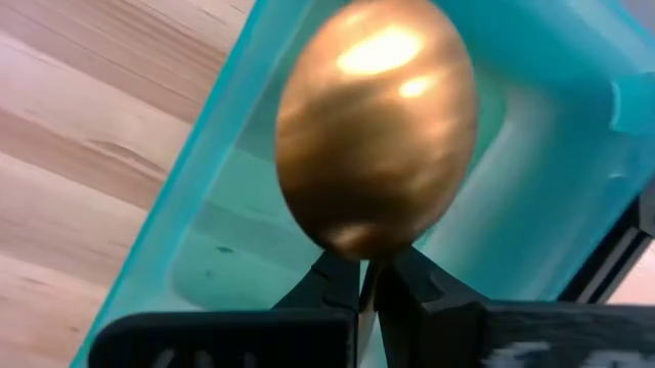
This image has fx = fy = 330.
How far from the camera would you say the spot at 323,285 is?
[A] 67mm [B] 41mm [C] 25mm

[A]

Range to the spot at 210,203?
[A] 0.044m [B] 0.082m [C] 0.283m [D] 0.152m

[D]

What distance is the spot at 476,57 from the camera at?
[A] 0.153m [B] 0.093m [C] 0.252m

[A]

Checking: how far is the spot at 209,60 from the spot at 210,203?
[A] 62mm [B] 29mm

[A]

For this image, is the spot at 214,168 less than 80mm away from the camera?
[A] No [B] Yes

[A]

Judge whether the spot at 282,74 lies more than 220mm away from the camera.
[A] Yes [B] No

[B]

